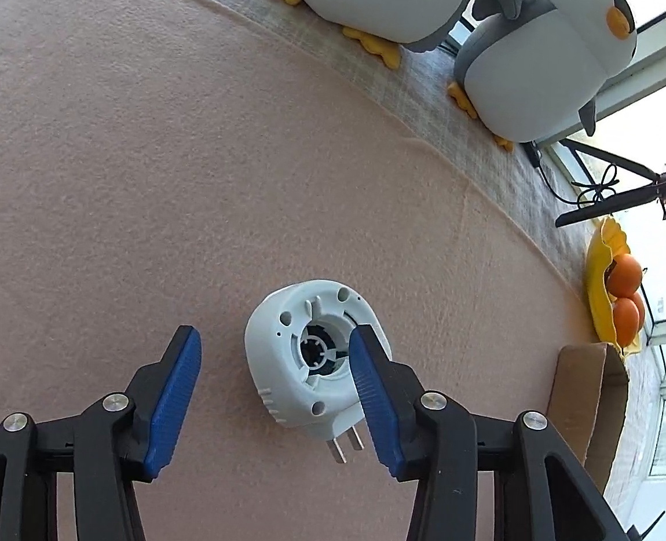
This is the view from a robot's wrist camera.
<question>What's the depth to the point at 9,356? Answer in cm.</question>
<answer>Approximately 10.4cm</answer>
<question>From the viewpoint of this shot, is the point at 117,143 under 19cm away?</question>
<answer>Yes</answer>
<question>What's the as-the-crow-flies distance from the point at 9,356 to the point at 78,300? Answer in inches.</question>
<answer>Approximately 1.8in</answer>
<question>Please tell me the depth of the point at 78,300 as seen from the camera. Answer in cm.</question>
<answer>Approximately 12.7cm</answer>
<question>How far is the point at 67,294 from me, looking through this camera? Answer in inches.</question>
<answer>Approximately 4.9in</answer>
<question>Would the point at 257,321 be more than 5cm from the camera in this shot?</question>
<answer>Yes</answer>
